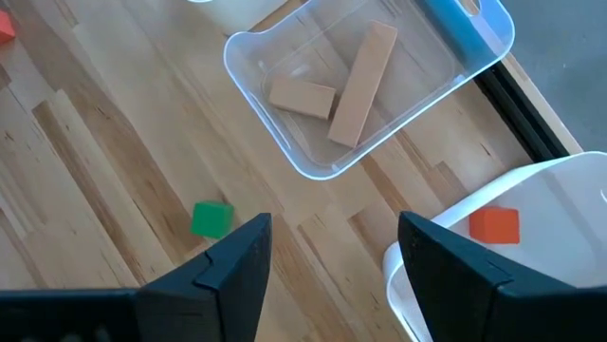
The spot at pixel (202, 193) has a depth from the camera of 32 cm.
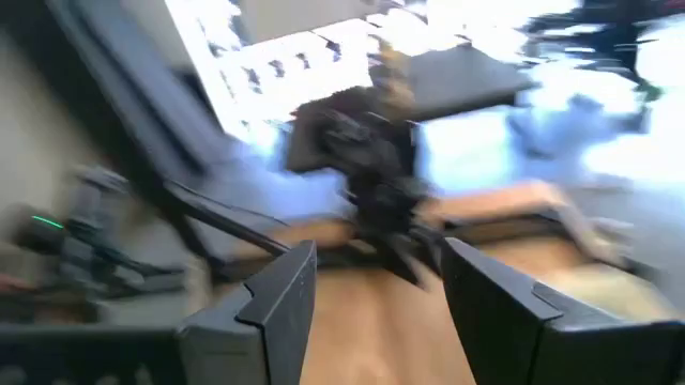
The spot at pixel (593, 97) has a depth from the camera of 235 cm.
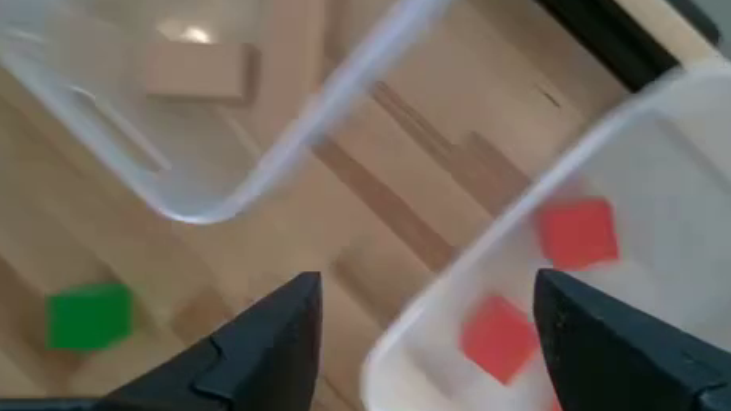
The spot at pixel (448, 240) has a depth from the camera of 28 cm.
